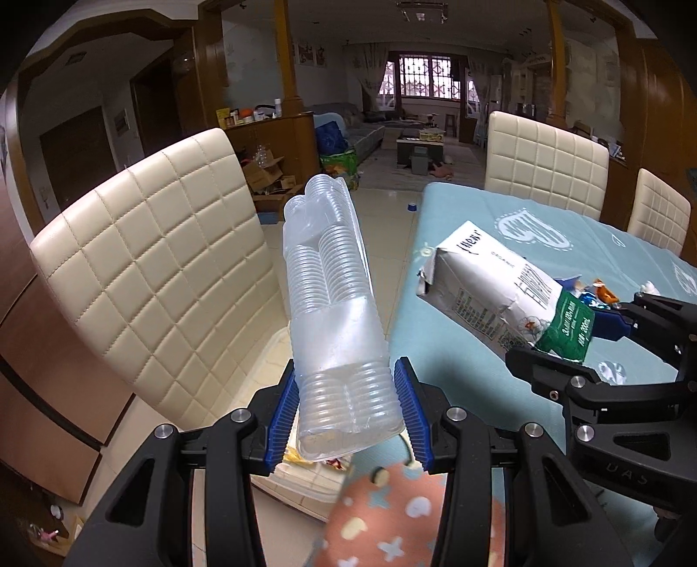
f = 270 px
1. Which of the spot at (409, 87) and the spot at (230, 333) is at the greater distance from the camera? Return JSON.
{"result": "spot at (409, 87)"}
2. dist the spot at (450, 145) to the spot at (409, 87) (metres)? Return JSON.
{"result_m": 1.6}
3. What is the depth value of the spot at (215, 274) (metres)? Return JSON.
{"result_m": 0.4}
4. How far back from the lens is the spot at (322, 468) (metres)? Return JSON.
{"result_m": 0.4}
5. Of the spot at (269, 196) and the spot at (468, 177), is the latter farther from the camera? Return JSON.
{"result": true}
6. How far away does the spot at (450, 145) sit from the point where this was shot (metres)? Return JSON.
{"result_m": 4.4}
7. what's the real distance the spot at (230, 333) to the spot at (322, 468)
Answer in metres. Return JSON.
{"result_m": 0.3}
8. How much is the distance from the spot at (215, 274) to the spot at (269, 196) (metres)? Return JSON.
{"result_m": 1.8}
